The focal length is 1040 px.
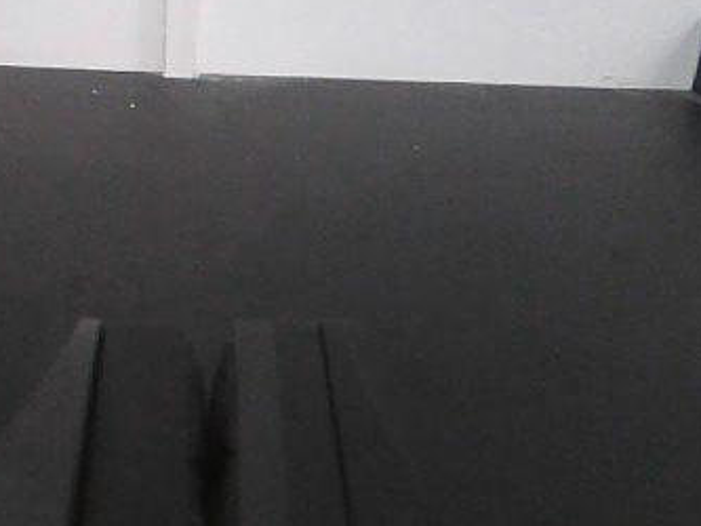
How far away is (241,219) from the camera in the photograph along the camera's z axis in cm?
58.6

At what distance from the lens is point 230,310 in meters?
0.497

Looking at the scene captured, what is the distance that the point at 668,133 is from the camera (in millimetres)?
794

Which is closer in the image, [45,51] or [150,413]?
[150,413]

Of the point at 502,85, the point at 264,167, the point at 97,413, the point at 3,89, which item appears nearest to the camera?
the point at 97,413

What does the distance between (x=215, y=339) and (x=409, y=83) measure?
43.6 centimetres

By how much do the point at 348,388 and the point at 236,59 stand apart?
0.746 m

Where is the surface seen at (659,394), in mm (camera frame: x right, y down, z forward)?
(129, 54, 474)

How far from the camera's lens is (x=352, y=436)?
9.8 cm

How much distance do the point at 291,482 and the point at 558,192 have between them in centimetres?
60.2

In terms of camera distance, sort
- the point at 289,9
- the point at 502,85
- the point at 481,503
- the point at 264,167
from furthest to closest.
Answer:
the point at 502,85 > the point at 289,9 > the point at 264,167 > the point at 481,503

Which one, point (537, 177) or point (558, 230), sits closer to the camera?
point (558, 230)

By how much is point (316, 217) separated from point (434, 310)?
0.112m

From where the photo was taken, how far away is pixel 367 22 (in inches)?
32.69

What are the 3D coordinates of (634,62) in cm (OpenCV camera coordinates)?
(23.3, -16.7, 88.5)

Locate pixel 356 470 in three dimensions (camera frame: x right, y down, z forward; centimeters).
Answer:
(0.0, 1.8, 9.3)

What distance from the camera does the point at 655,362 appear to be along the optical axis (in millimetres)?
496

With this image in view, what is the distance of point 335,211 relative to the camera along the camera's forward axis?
612 millimetres

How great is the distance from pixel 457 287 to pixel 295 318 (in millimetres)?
94

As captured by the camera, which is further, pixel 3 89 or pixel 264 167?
pixel 3 89

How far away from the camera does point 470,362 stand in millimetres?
479

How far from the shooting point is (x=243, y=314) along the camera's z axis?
49.4 cm

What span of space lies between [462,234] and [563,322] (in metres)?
0.097
